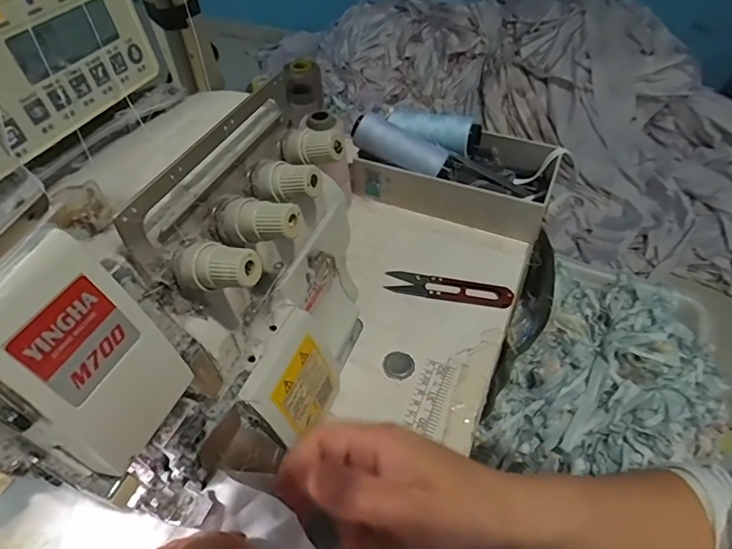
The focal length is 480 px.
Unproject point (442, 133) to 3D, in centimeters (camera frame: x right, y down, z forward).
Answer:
(8.4, -15.5, 52.4)

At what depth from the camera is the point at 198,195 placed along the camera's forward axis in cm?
22.3

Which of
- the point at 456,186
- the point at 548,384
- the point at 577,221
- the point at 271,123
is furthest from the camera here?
the point at 577,221

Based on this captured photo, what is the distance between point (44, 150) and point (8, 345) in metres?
0.135

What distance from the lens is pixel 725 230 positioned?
70.53 inches

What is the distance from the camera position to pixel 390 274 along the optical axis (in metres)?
0.473

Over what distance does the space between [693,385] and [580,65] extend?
1609 millimetres

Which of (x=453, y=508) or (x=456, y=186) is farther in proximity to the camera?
(x=456, y=186)

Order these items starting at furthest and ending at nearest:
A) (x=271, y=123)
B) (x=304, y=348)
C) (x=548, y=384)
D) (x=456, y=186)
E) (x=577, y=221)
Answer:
1. (x=577, y=221)
2. (x=548, y=384)
3. (x=456, y=186)
4. (x=304, y=348)
5. (x=271, y=123)

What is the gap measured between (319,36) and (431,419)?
2174 mm

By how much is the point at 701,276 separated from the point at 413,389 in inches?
66.65

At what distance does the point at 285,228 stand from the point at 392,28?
2050 mm

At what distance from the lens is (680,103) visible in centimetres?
220.8

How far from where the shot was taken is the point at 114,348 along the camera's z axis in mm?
171

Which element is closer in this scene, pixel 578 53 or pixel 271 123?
pixel 271 123

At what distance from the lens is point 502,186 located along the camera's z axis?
533 millimetres

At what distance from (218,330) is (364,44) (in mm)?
2080

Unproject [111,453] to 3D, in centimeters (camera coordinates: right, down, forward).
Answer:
(-9.4, 6.6, 17.7)

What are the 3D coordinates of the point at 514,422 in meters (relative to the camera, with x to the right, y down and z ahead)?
(0.245, 0.244, 0.788)

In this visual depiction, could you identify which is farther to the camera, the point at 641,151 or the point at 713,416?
the point at 641,151

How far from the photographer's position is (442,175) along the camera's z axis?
506 millimetres

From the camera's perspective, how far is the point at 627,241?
67.98 inches

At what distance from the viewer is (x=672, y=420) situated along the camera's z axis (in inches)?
29.84
